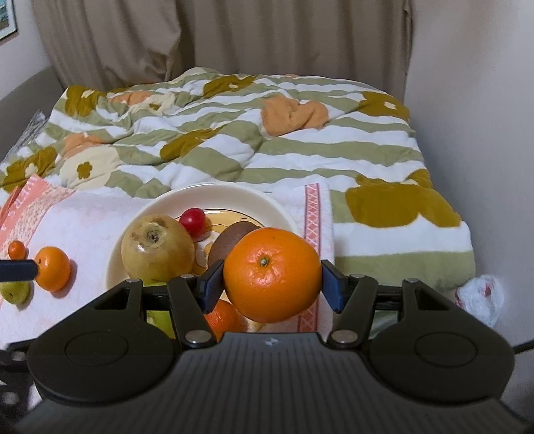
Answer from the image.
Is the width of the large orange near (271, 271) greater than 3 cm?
yes
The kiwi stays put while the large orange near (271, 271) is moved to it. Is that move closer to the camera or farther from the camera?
farther
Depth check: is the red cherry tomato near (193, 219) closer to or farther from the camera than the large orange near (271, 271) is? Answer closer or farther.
farther
